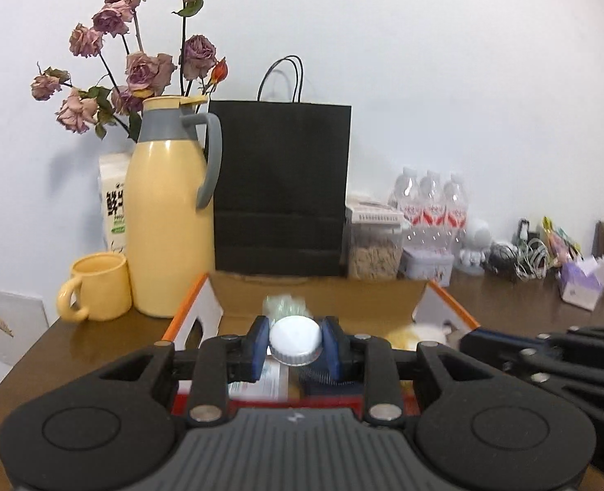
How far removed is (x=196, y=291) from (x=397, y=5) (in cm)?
72.7

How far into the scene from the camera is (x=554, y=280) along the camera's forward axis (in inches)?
24.74

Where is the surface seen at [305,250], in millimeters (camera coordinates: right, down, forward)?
(6, 10, 557)

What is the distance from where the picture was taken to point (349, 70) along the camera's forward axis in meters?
0.572

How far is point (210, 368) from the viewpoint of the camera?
7.9cm

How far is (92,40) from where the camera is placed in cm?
33.5

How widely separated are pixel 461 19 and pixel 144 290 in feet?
2.973

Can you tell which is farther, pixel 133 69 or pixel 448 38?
pixel 448 38

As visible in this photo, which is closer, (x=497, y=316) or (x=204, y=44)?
(x=204, y=44)

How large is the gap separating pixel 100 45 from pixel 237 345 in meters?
0.572

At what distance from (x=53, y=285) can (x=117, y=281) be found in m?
0.501

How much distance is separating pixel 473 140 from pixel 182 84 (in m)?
0.649

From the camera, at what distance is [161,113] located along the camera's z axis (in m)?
0.355

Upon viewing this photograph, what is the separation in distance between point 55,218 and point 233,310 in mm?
578

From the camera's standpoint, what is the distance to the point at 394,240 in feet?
1.811

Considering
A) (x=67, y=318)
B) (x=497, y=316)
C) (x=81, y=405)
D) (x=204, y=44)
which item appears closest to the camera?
(x=81, y=405)

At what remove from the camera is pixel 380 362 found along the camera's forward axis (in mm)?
85

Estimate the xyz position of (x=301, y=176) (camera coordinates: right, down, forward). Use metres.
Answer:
(-0.001, -0.120, 0.523)

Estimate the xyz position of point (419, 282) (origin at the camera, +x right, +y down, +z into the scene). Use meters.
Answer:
(0.174, 0.054, 0.429)

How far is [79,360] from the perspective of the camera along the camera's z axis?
0.286m

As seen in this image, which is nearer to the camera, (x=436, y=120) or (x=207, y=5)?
(x=207, y=5)

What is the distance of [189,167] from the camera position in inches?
14.91

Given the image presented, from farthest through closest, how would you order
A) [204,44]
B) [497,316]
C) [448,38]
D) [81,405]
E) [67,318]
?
[448,38]
[497,316]
[204,44]
[67,318]
[81,405]
